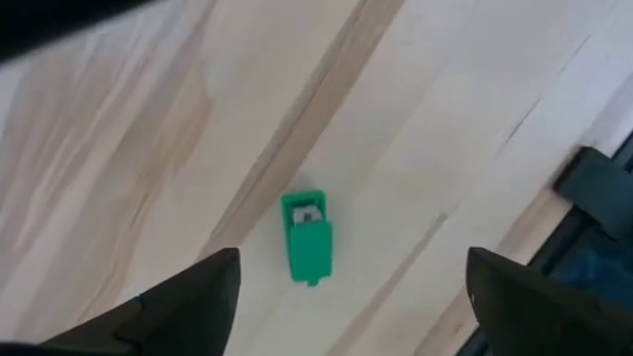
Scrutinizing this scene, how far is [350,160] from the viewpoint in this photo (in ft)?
0.55

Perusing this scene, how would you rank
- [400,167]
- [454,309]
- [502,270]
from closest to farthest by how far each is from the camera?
[502,270] < [400,167] < [454,309]

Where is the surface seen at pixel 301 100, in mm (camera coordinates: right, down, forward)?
(-6, -31, 159)

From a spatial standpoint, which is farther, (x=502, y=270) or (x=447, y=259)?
(x=447, y=259)

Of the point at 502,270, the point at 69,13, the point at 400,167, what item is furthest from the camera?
the point at 400,167

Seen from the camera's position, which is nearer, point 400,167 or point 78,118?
point 78,118

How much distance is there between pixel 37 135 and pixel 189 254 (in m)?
0.07

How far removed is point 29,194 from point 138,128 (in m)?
0.05

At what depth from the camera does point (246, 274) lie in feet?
0.57

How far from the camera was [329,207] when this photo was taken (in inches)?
6.80

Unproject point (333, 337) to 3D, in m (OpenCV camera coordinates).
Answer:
(0.009, 0.079, 0.190)

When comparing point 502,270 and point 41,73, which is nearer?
point 502,270

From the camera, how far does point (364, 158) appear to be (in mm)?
170

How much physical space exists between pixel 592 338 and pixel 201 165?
0.14 m

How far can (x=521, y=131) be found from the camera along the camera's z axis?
178 millimetres

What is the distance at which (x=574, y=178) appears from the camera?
7.17 inches

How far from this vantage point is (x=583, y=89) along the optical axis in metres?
0.18

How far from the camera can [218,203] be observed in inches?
6.47

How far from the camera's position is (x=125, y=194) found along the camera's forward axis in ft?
0.52

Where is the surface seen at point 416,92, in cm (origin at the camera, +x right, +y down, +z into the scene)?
(4.2, -3.6, 16.6)

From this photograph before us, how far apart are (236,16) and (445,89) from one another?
0.09 m

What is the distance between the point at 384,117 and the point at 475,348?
13.8cm
